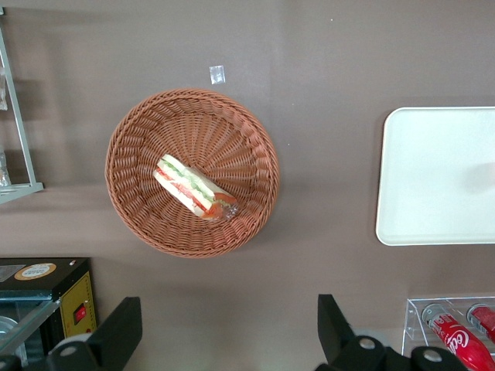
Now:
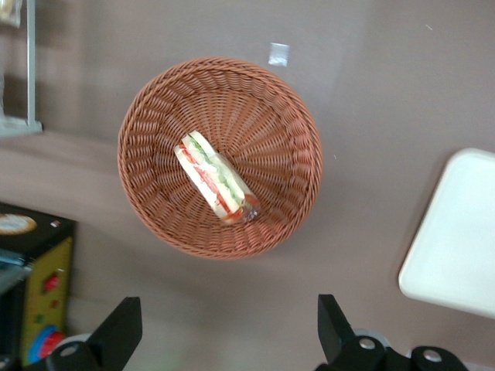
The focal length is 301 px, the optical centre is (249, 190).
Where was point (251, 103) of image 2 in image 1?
[206, 119]
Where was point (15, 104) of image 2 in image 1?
[17, 173]
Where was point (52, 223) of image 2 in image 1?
[70, 263]
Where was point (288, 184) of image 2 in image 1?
[255, 177]
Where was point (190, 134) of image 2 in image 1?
[162, 157]
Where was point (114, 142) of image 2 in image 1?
[104, 181]
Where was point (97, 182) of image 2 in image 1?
[99, 219]
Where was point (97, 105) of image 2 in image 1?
[83, 155]
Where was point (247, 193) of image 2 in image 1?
[217, 192]
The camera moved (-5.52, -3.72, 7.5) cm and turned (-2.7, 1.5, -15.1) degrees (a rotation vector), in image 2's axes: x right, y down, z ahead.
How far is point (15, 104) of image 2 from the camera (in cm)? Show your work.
Match in image 1: (17, 173)
Lens distortion: small
Without the rotation = (17, 173) rotated by (2.7, -1.5, 15.1) degrees = (17, 96)
Shift in y = 96 - 104 = -8 px, too small to triangulate
Depth ≈ 47.1 cm
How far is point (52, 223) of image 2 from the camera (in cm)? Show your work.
Match in image 1: (70, 263)
Lens distortion: small
Without the rotation = (70, 263) rotated by (2.7, -1.5, 15.1) degrees = (49, 199)
Shift in y = 199 - 223 = -24 px
Pixels from centre = 199 - 190 = 9 px
Depth = (focal length · move down - pixels from centre · move ahead) / shift = (301 · (-3.72) - 9 · 7.5) / (-24) = (-1119.72 - 67.5) / (-24) = -1187.22 / (-24) = 49.5 cm
